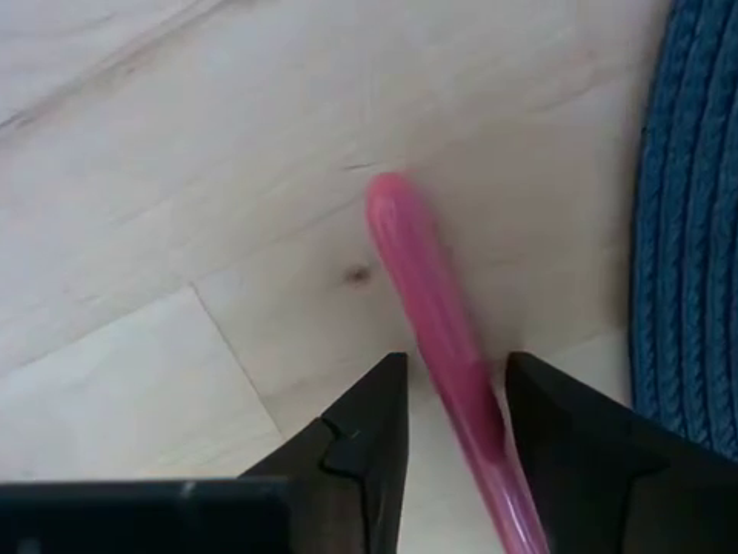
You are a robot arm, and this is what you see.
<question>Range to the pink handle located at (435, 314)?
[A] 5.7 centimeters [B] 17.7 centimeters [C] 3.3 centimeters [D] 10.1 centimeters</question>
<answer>D</answer>
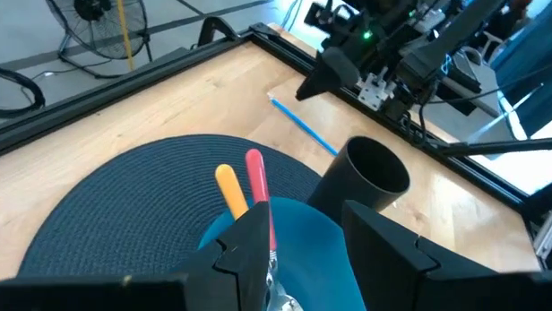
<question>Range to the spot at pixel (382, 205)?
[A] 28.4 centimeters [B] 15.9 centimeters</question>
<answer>A</answer>
